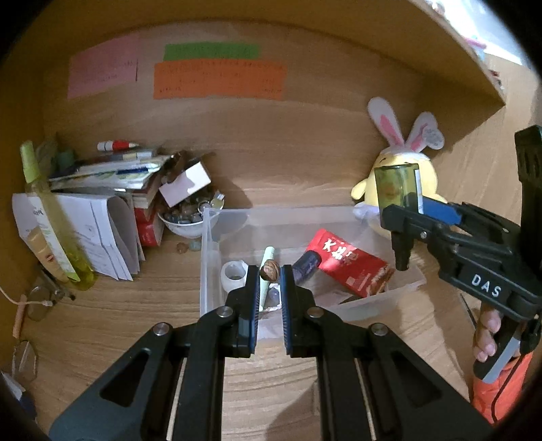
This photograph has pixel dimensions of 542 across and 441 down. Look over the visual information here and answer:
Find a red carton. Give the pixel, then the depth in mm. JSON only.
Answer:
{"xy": [351, 268], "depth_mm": 265}

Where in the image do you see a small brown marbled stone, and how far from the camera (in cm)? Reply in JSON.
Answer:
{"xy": [270, 270], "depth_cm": 12.8}

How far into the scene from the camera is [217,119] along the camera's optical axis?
29.7 centimetres

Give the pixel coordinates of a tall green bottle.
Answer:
(51, 217)

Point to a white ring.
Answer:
(234, 273)

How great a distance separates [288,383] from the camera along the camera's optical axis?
0.546 ft

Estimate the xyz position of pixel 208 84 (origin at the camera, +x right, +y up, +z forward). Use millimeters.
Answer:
(-95, 205, 259)

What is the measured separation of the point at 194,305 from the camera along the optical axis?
232 mm

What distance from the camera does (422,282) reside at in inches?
7.82

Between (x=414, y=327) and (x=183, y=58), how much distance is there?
52.2cm

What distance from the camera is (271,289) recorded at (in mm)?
239

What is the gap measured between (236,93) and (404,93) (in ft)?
1.152

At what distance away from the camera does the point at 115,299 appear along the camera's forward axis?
208 millimetres

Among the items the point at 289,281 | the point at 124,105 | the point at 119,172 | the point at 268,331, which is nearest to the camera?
the point at 289,281

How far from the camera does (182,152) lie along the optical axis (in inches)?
11.08

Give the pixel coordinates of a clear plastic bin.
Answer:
[207,244]

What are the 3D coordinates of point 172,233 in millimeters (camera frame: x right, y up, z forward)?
(-168, -25, 328)

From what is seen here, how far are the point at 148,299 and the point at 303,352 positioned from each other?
0.787ft

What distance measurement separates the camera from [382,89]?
0.310 meters

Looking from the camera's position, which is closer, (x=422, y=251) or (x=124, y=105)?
(x=124, y=105)

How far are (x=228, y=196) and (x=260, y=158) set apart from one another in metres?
0.093

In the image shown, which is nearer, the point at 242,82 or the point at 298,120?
the point at 242,82
